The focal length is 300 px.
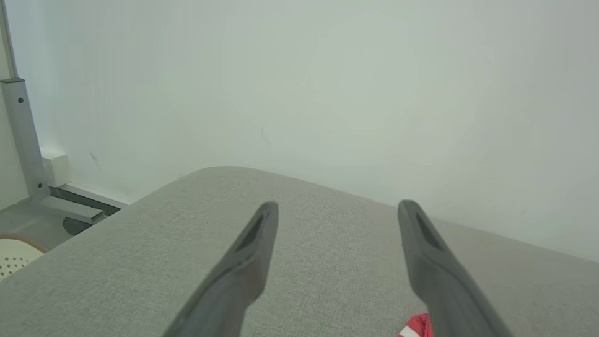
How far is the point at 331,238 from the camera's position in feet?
1.185

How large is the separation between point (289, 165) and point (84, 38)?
0.567 meters

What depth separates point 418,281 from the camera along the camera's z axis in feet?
0.257

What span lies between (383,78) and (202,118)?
416mm

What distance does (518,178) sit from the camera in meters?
0.553

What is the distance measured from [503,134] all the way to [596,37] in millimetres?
208

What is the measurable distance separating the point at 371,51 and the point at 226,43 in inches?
11.82

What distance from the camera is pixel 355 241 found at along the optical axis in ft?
1.185

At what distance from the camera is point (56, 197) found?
0.914 metres

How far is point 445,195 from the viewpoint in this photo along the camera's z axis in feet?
1.996

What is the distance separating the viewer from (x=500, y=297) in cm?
29.1

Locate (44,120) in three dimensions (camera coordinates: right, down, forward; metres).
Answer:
(-0.698, -0.130, 0.896)

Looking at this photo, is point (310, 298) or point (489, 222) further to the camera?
point (489, 222)

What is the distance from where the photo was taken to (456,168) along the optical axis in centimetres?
58.8

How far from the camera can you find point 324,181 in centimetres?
68.3

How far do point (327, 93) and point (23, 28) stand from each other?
2.589 ft

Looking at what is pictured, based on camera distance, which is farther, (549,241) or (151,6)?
(151,6)

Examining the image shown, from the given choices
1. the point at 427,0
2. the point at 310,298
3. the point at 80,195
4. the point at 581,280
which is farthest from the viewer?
the point at 80,195

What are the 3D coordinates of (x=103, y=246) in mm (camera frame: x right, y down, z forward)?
(-208, 84, 331)

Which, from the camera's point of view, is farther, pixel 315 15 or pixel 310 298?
pixel 315 15

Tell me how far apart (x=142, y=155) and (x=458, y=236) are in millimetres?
772

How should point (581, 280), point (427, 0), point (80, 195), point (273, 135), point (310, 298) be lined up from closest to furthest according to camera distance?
1. point (310, 298)
2. point (581, 280)
3. point (427, 0)
4. point (273, 135)
5. point (80, 195)

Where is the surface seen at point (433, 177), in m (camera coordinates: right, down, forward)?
(0.284, 0.018, 0.607)
